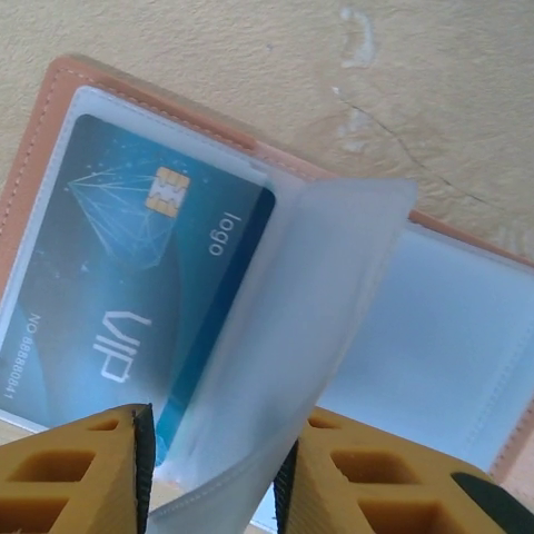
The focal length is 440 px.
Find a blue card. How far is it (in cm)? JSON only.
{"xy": [150, 233], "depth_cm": 11.9}
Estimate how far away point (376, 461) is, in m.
0.071
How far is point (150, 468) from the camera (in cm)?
9.4
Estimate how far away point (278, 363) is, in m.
0.099
